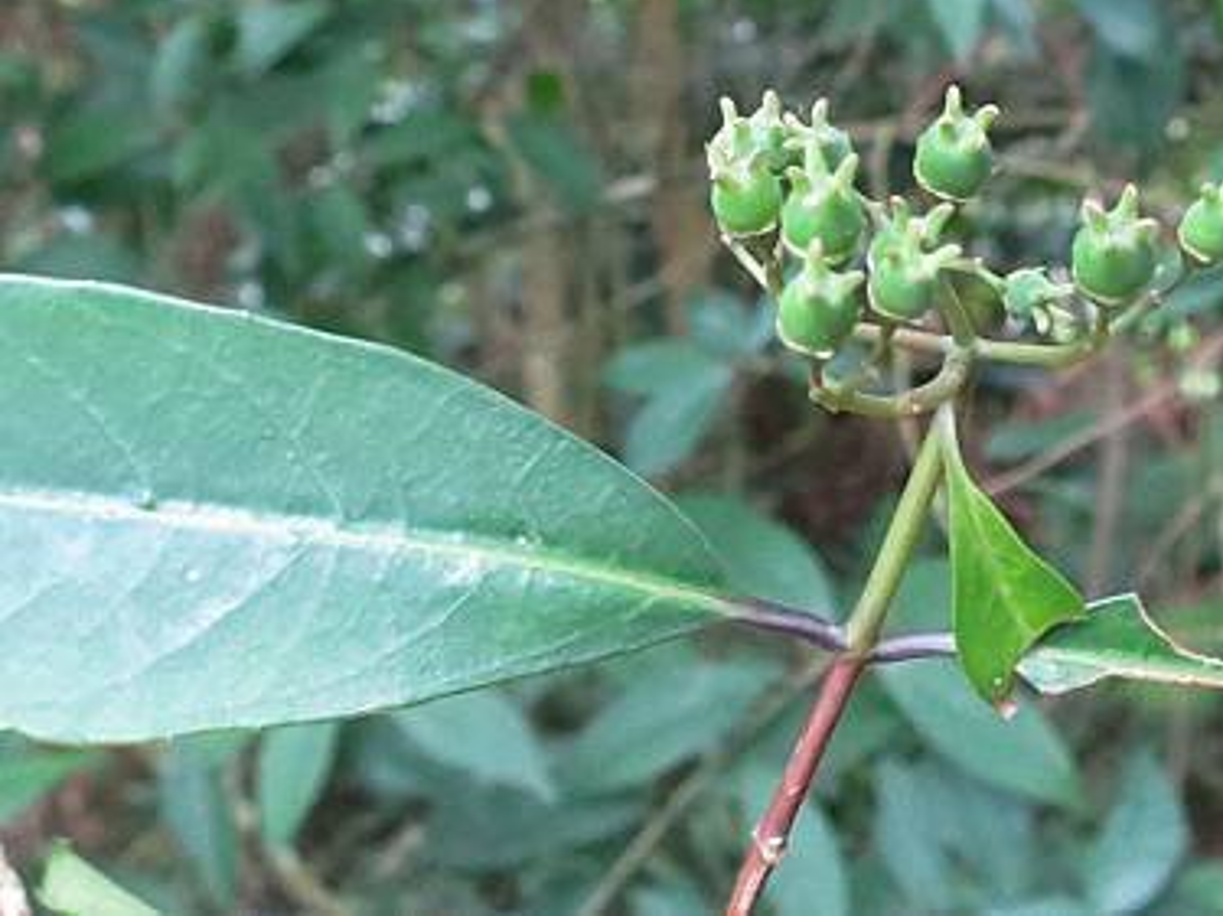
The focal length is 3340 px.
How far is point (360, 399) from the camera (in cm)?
24.5
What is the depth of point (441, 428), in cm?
24.7
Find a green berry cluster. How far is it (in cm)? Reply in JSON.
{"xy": [924, 236], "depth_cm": 23.4}
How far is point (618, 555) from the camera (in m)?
0.26
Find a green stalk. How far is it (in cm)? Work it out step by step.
Location: (898, 542)
Edge pixels: (852, 656), (950, 405)
Size in pixels = sqrt((950 - 852)^2 + (656 - 405)^2) = 269 px
Physical size ≈ 1.9 cm
Distance = focal length * physical size / size in pixels = 3340 * 1.9 / 269 = 23.6 cm
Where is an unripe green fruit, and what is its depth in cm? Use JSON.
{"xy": [1113, 252], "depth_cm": 23.6}
